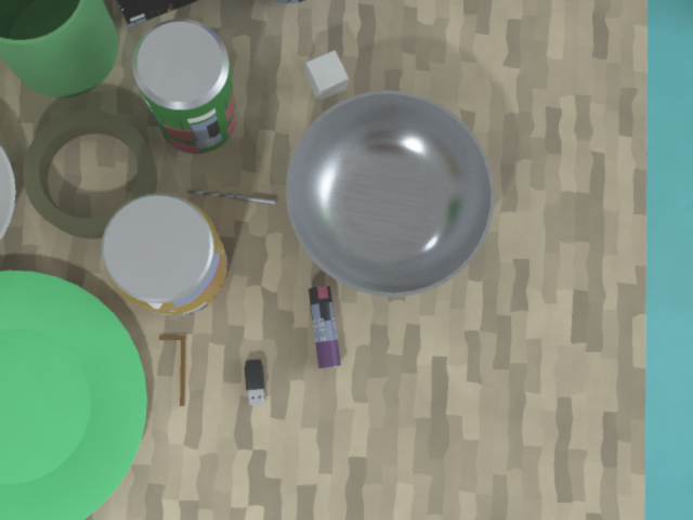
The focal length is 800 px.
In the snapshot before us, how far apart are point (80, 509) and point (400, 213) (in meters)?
0.34

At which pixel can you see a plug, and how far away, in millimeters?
[255, 381], 634 millimeters

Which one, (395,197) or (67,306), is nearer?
(67,306)

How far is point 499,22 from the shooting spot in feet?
2.31

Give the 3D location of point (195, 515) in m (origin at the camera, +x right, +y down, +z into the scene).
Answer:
(-0.119, 0.200, 0.625)

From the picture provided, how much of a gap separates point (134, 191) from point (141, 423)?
18.1cm

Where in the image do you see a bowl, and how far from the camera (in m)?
[390, 193], 0.670 m

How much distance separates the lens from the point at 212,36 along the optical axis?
553mm

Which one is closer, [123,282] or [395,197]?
[123,282]

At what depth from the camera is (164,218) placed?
0.54 metres

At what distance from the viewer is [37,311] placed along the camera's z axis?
2.056 feet

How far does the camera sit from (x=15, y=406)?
2.038 ft

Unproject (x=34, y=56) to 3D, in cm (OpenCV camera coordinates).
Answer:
(-22.6, -14.7, 57.6)

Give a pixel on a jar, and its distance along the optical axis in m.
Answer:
(164, 255), 0.541 m

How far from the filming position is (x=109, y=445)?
2.021ft

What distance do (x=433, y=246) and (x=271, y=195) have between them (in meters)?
0.14

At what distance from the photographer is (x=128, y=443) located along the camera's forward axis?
615 mm

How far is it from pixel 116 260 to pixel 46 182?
0.502 feet

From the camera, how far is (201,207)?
2.162ft

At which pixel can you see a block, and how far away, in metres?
(326, 75), 0.655 metres

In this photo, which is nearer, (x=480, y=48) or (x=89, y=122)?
(x=89, y=122)
